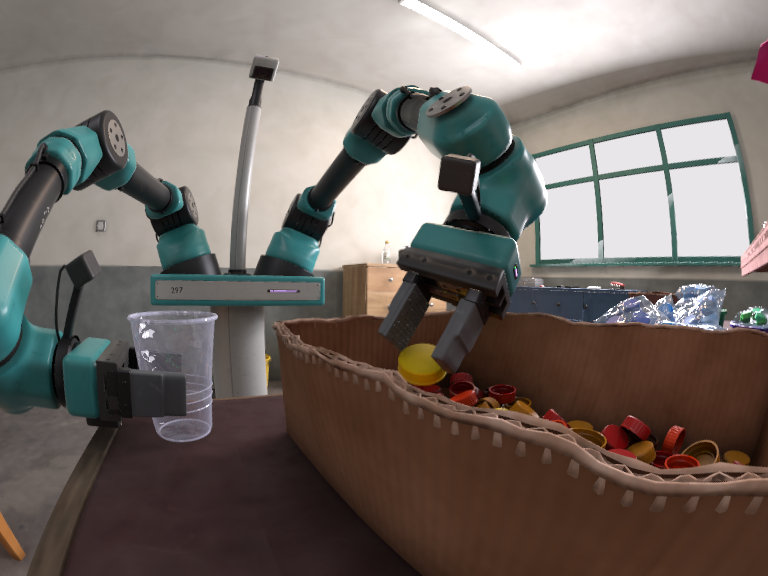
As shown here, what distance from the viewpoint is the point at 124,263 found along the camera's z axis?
5.827 ft

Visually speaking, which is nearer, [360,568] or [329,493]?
[360,568]

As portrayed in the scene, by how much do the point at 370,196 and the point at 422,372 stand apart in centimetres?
272.3

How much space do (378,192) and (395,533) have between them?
2.907 m

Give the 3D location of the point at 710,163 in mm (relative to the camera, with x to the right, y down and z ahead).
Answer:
(2545, -970, 1407)

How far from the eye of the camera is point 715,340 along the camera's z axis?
0.597ft

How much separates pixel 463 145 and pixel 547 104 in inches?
133.16

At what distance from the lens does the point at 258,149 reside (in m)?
2.272

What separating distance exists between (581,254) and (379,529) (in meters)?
3.098

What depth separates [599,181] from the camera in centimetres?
237.1

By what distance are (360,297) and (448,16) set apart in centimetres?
220.3

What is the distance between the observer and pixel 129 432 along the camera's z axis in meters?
0.225

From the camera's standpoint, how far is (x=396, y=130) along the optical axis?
49.6 centimetres

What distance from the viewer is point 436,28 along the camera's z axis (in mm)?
1788

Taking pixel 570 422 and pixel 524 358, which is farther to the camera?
pixel 524 358

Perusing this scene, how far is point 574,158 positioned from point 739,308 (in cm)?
206.1

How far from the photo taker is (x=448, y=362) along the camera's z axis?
0.232 metres

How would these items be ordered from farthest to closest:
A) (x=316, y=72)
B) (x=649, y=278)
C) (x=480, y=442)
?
(x=316, y=72), (x=649, y=278), (x=480, y=442)

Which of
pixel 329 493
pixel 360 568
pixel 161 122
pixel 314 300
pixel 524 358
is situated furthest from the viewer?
pixel 161 122

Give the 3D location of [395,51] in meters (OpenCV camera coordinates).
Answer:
(0.094, -1.924, 2.104)

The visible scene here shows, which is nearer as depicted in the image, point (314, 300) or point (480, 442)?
point (480, 442)

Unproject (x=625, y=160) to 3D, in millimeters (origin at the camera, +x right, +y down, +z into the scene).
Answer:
(2148, -1134, 2112)

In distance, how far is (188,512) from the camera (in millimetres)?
147
